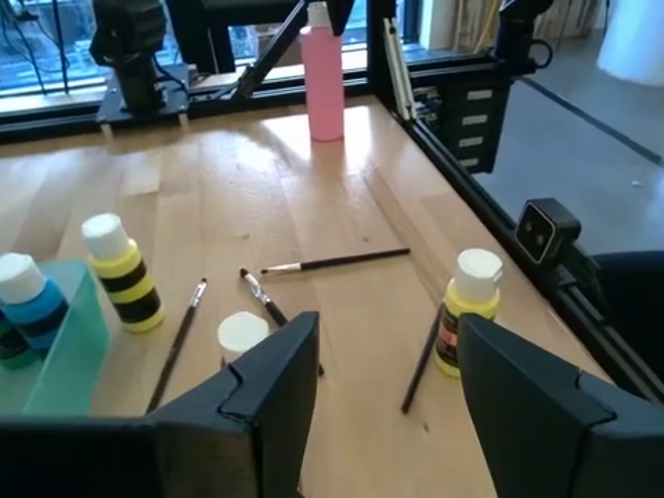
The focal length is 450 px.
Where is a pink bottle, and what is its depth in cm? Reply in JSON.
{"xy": [321, 43], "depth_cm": 52.4}
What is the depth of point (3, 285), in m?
0.271
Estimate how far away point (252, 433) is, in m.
0.057
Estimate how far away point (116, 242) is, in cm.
31.3
